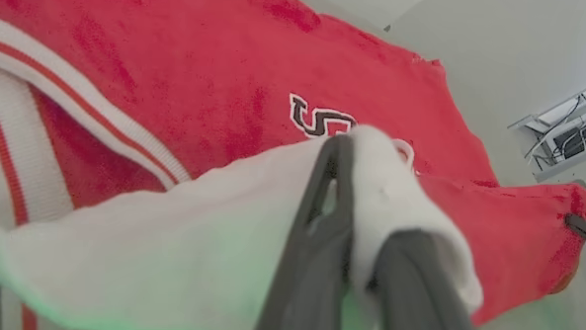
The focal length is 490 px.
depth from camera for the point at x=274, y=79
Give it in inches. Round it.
12

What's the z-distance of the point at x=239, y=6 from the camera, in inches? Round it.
12

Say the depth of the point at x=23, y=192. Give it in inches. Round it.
7

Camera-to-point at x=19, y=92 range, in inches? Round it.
8

